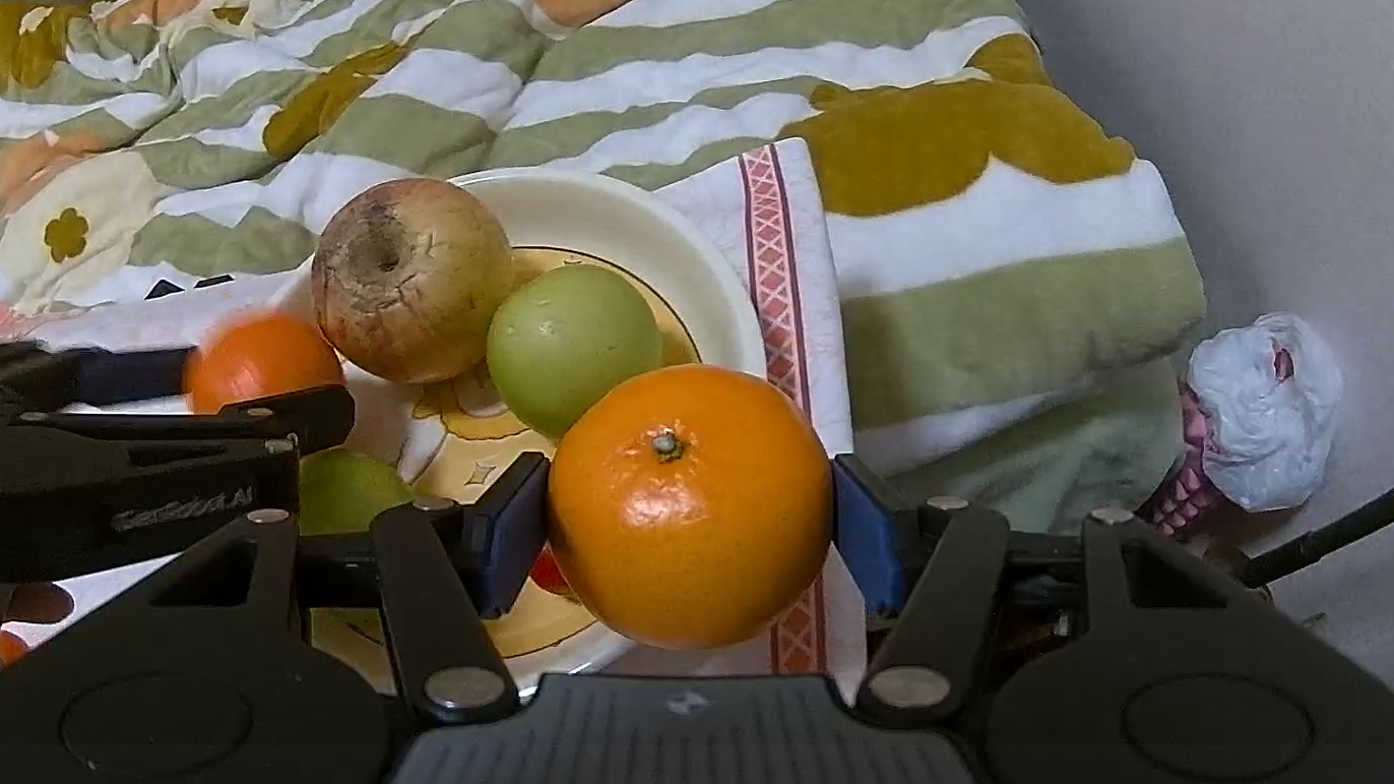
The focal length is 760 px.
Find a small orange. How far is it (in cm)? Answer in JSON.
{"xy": [693, 481], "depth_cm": 11.5}
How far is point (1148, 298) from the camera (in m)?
0.37
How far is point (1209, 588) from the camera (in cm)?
6.4
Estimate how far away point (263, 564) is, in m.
0.07
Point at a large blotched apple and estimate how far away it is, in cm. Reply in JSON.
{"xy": [410, 265], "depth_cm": 23.1}
